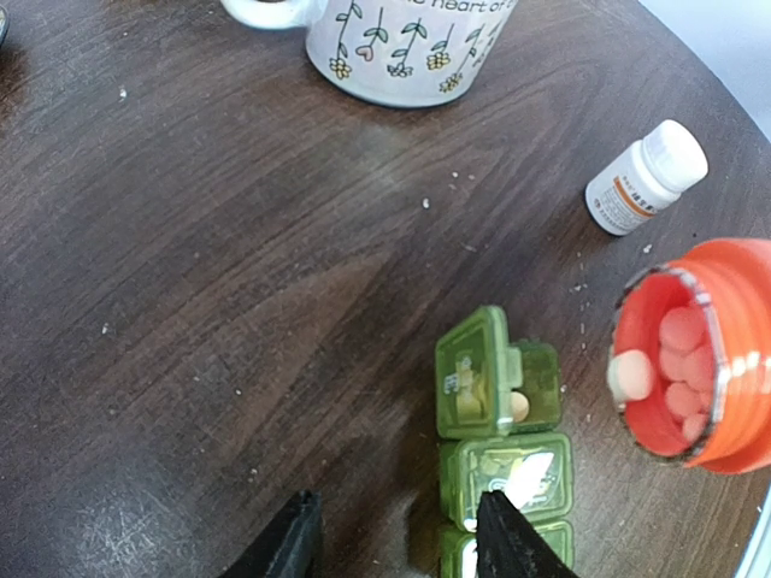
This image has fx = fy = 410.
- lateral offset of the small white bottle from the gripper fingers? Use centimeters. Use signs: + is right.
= 10.8
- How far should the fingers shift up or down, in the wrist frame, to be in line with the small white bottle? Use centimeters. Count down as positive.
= -8.3
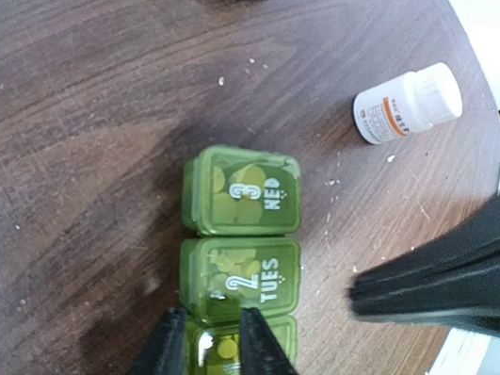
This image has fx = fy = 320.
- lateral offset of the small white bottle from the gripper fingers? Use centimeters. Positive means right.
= 10.0
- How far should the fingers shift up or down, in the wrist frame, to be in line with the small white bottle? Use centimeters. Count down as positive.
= -5.7
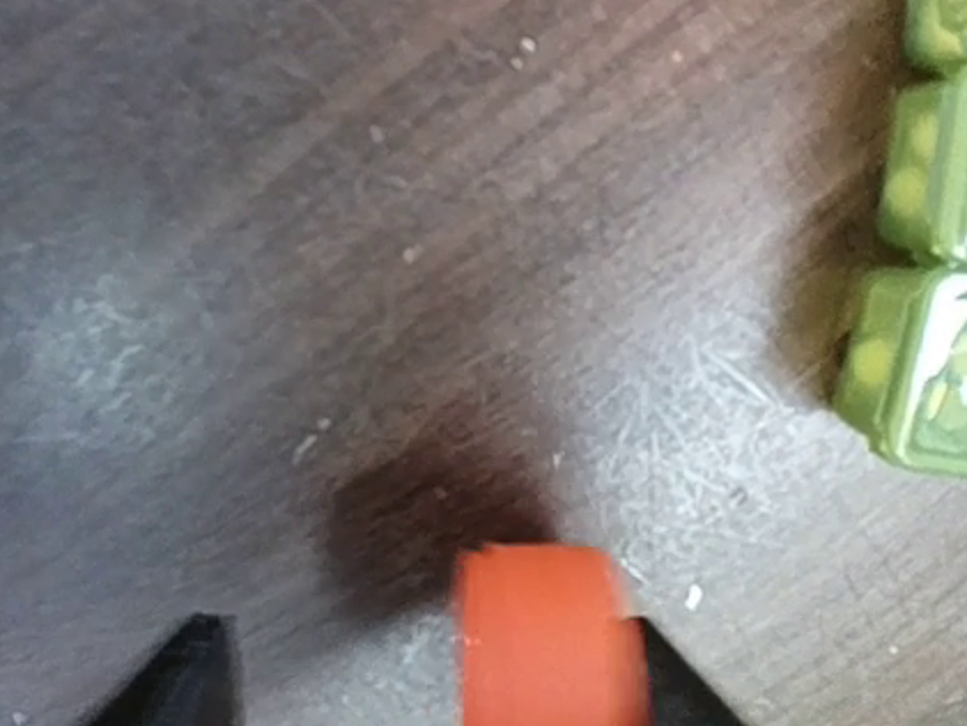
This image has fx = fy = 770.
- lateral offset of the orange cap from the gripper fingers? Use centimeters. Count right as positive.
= 1.6
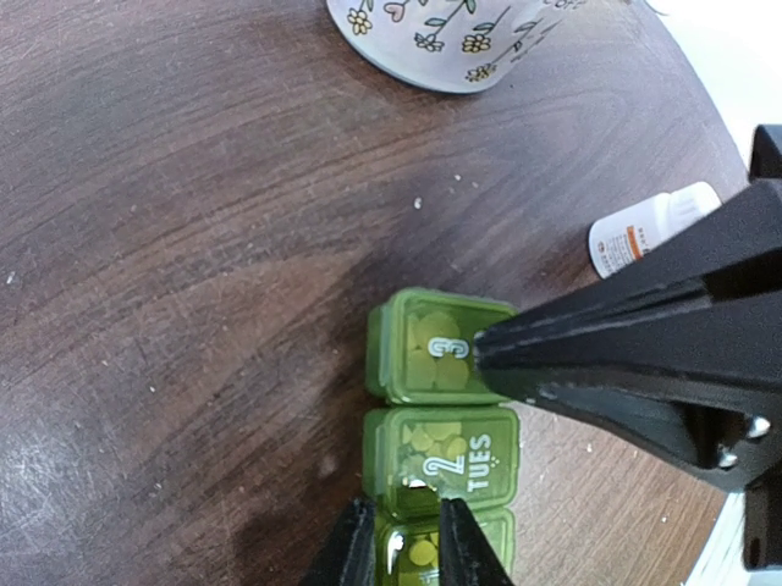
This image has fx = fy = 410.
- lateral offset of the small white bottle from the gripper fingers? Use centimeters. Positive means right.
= 9.1
